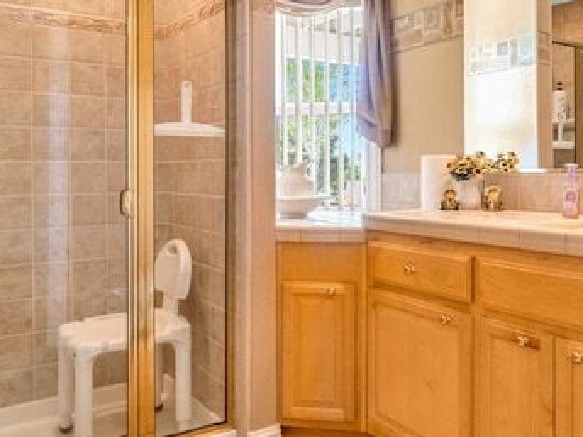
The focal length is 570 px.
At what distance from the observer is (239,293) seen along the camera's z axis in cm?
231

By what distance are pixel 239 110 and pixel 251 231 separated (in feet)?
1.56

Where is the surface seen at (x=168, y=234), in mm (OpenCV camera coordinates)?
(-478, 60, 2388)

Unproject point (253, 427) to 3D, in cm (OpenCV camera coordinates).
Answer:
(-14, 82, 233)

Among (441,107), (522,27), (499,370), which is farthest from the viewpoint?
(441,107)

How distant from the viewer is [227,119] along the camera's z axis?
92.3 inches

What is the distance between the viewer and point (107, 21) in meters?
2.47

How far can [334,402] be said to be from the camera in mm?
2293

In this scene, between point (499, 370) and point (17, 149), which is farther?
point (17, 149)

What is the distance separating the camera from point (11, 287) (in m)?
2.73

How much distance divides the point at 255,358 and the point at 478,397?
92cm

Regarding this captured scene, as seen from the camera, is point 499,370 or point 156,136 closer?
point 499,370

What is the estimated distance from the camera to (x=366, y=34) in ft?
9.50

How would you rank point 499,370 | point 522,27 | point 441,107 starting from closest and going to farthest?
point 499,370 → point 522,27 → point 441,107

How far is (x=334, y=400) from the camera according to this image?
229 cm

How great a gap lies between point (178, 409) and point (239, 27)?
154 cm

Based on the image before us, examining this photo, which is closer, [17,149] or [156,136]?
[156,136]

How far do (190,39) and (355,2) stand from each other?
1050 millimetres

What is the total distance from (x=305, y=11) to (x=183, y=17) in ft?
2.97

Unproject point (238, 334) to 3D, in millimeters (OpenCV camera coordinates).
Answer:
(-199, 454, 2334)

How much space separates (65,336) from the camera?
2601mm

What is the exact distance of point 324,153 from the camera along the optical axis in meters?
3.21

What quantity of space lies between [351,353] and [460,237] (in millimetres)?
738
